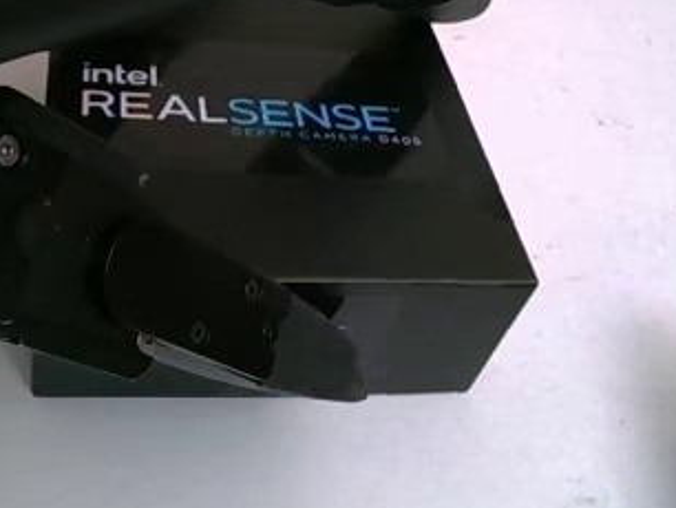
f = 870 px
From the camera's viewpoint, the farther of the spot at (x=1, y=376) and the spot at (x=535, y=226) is the spot at (x=535, y=226).
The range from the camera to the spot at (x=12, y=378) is sixteen centimetres.
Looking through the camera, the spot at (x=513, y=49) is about twenty-five centimetres away.
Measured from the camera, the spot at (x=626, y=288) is twenty-one centimetres away.
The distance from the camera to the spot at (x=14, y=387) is sixteen centimetres.
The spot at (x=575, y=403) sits nineteen centimetres from the camera.
